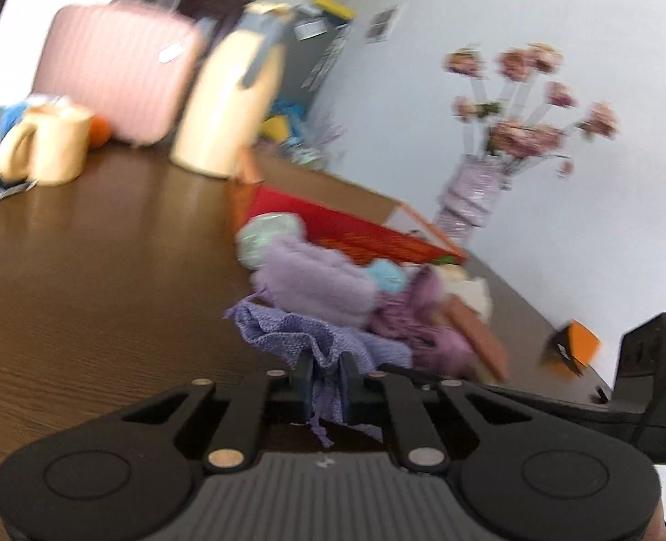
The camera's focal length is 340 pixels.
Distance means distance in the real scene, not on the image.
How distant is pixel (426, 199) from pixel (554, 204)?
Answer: ~572 mm
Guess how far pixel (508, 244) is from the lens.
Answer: I'd estimate 874 mm.
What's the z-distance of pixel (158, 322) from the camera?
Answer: I'd estimate 207 mm.
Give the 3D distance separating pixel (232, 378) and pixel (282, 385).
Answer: Estimated: 113 mm.
